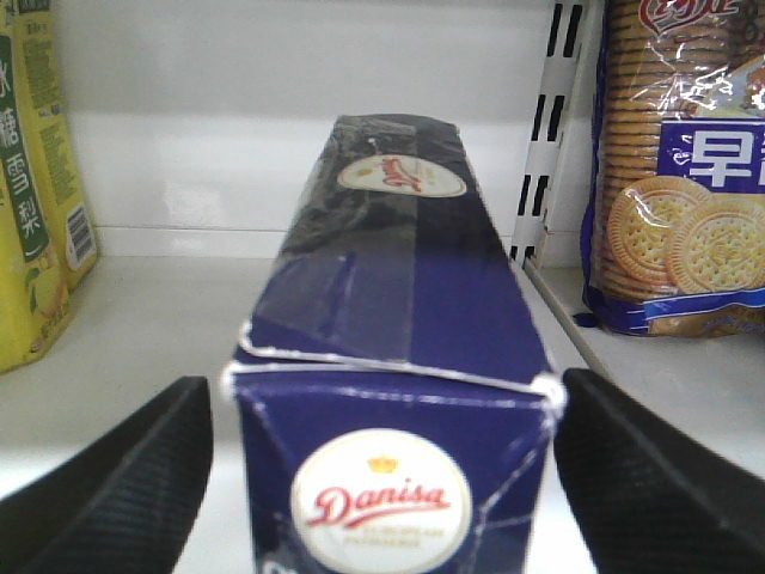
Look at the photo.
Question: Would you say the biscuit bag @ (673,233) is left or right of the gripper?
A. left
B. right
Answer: B. right

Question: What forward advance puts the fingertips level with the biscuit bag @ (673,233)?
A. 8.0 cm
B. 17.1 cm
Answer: B. 17.1 cm

